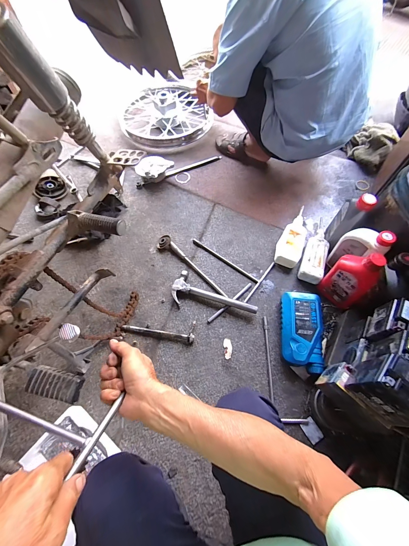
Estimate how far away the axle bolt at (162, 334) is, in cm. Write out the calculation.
Opposite edges: (121, 330), (194, 340)
True span parallel to the image plane ~ 22.5 cm
Span in the image = sqrt((194 - 121)**2 + (340 - 330)**2) = 74 px
Focal length ~ 240 px
Distance = focal length * true span / span in the image = 240 * 22.5 / 74 = 73.0 cm
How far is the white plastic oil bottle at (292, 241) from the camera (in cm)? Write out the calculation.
Opposite edges: (303, 206), (285, 267)
True span parallel to the image plane ~ 23.5 cm
Span in the image = sqrt((303 - 285)**2 + (267 - 206)**2) = 64 px
Distance = focal length * true span / span in the image = 240 * 23.5 / 64 = 88.1 cm
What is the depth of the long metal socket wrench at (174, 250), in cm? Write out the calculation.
Opposite edges: (164, 235), (224, 296)
True span parallel to the image plane ~ 30.1 cm
Span in the image = sqrt((224 - 164)**2 + (296 - 235)**2) = 86 px
Distance = focal length * true span / span in the image = 240 * 30.1 / 86 = 84.0 cm
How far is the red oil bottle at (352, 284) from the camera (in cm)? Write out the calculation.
Opposite edges: (377, 252), (333, 304)
True span parallel to the image plane ~ 19.6 cm
Span in the image = sqrt((377 - 333)**2 + (304 - 252)**2) = 68 px
Distance = focal length * true span / span in the image = 240 * 19.6 / 68 = 69.2 cm
